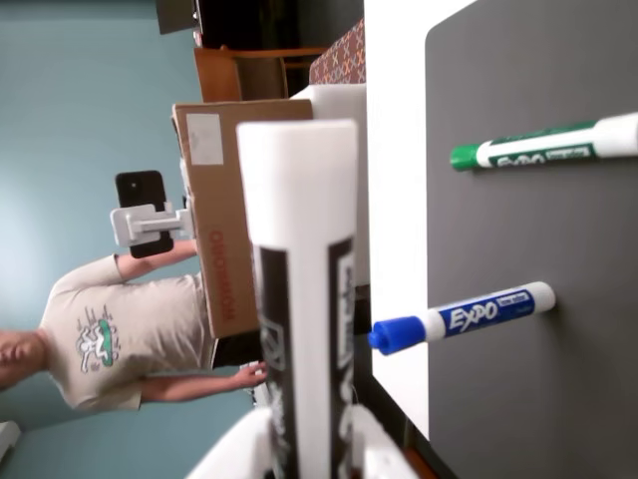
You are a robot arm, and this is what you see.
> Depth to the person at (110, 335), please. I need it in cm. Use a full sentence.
The z-distance from the camera to the person at (110, 335) is 99.7 cm.
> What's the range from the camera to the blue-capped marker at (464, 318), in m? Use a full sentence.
From the viewpoint of this photo, the blue-capped marker at (464, 318) is 0.186 m away.
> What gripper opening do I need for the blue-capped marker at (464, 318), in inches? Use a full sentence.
The width across the blue-capped marker at (464, 318) works out to 0.6 in.
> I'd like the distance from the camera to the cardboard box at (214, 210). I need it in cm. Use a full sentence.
The estimated depth of the cardboard box at (214, 210) from the camera is 58.7 cm.
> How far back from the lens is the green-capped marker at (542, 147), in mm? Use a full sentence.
Measured from the camera, the green-capped marker at (542, 147) is 185 mm away.
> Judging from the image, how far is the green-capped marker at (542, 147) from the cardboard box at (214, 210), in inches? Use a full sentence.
The green-capped marker at (542, 147) and the cardboard box at (214, 210) are 19.6 in apart.
